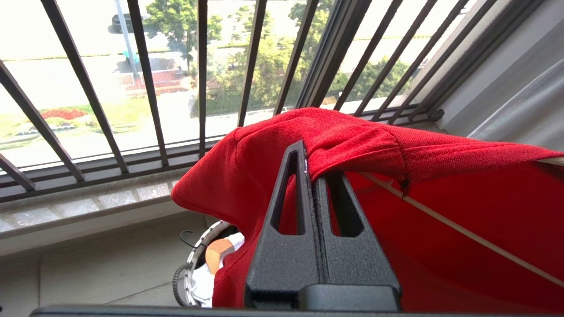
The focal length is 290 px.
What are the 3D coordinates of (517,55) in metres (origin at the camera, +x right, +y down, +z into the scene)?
(0.920, -0.415, 1.106)

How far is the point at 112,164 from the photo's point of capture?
3.197 feet

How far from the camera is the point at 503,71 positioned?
1165mm

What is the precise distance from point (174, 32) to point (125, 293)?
0.991 meters

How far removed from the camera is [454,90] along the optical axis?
1369 millimetres

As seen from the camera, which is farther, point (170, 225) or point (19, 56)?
point (170, 225)

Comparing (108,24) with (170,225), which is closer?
(108,24)

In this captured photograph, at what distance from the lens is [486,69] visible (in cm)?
122.4

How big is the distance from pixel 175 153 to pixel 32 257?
68.9 cm

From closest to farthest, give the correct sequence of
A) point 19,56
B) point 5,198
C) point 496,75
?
point 19,56, point 5,198, point 496,75

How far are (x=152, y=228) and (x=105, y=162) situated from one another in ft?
1.302

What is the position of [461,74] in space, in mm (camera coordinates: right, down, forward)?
(809, -397, 1282)

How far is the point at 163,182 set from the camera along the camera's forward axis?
41.52 inches

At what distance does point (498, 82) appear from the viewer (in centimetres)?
119.8

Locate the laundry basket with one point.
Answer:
(189, 269)

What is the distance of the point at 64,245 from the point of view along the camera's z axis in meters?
1.121

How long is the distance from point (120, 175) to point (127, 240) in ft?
1.197

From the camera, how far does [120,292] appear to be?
1.095 meters
